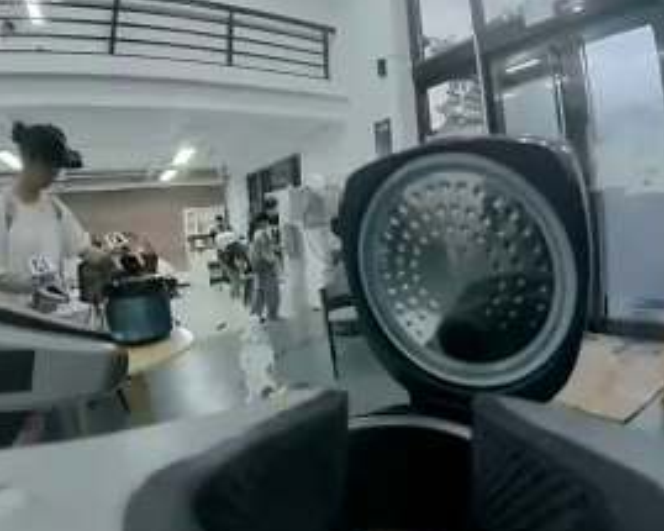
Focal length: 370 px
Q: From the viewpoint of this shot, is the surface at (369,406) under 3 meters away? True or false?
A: True
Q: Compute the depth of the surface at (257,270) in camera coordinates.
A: 5.04 meters
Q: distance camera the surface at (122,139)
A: 4.56 meters
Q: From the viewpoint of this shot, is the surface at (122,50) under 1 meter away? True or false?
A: False
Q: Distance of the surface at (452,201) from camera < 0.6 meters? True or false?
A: True
